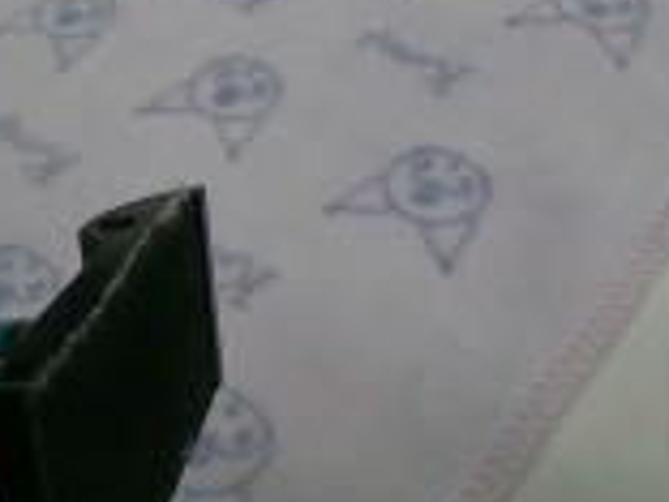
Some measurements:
The depth of point x=645, y=2 is 197 millimeters.
The z-distance from the camera to point x=521, y=152 is 177 millimeters.
In this image, the depth of point x=272, y=491 is roughly 146 millimeters.
The estimated depth of point x=602, y=113 from the camera is 180 millimeters.
The camera sees point x=96, y=173 at a depth of 195 millimeters.
Point x=538, y=66 appears at a camera distance of 190 millimeters.
In camera coordinates, point x=422, y=32 has a depth of 204 millimeters.
Going straight from point x=645, y=2 to point x=521, y=152 covers 52 millimeters.
